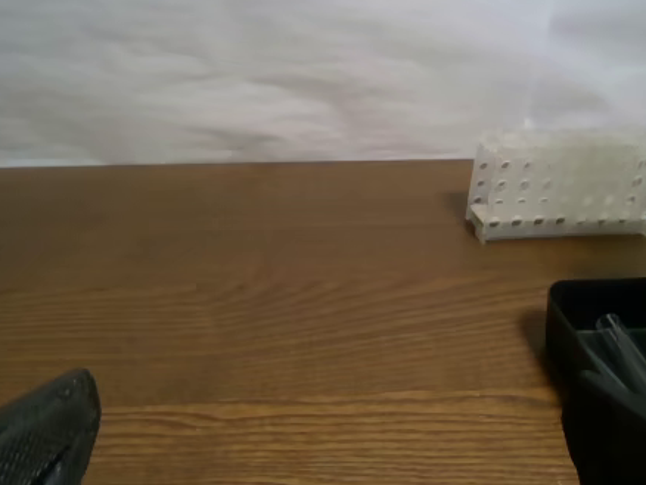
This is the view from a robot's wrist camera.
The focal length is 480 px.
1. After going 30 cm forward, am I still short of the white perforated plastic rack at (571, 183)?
Yes.
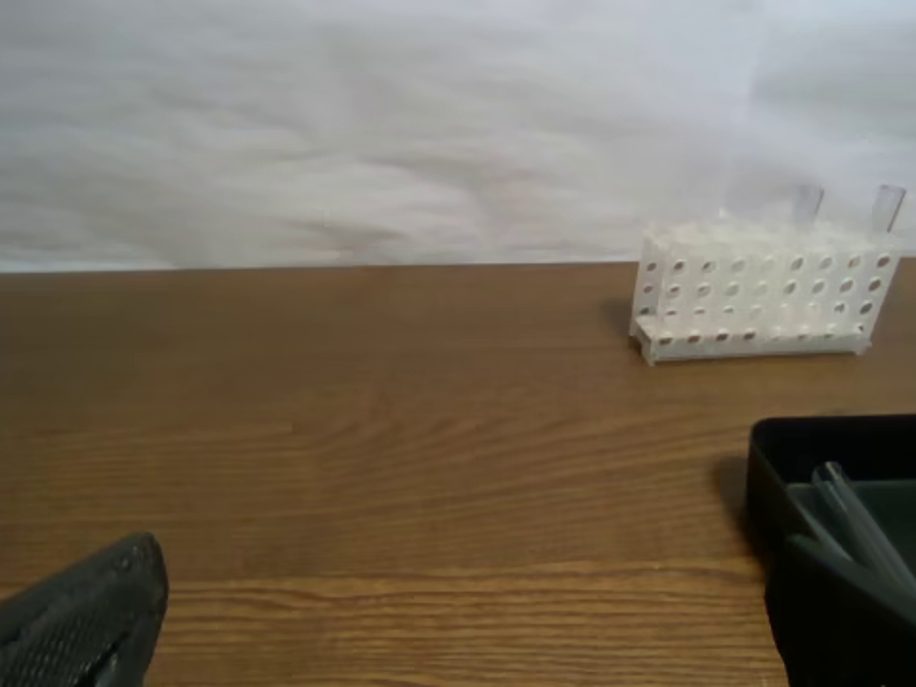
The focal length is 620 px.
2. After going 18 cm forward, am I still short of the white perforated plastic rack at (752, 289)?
Yes.
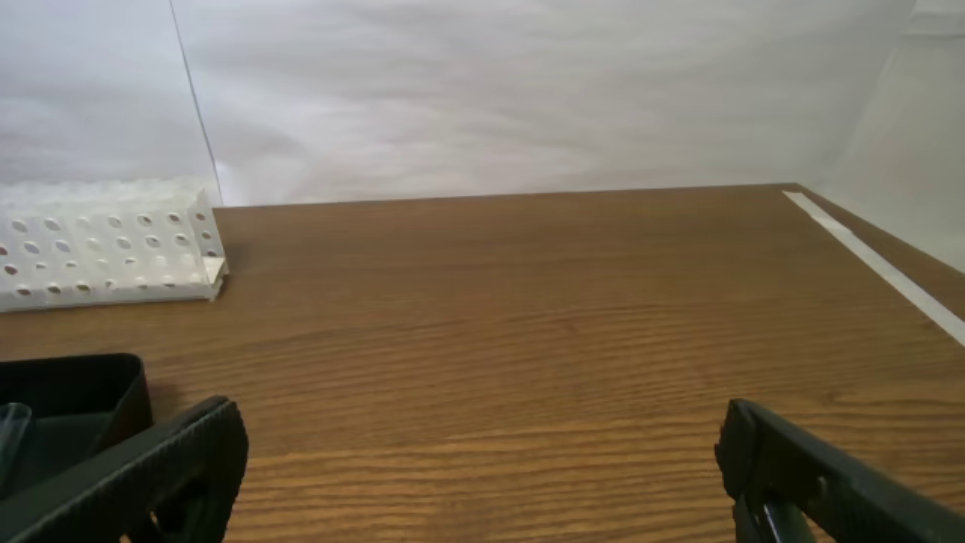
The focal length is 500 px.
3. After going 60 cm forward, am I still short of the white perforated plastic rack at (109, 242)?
No.
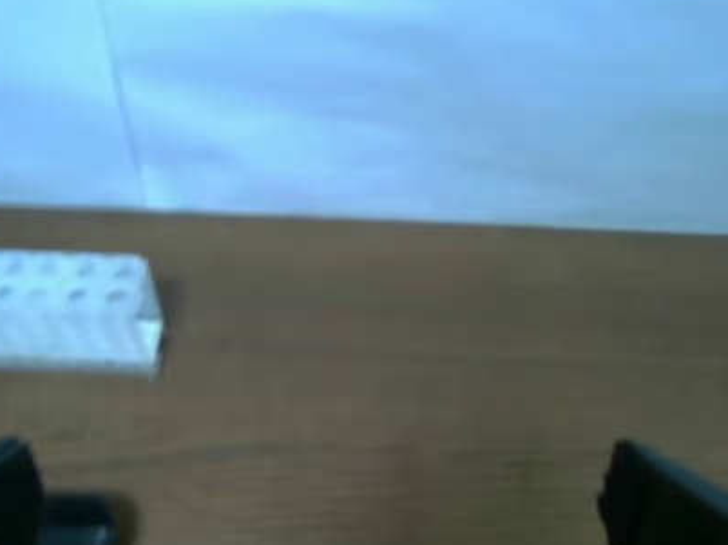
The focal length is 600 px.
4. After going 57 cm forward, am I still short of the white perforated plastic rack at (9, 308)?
No.
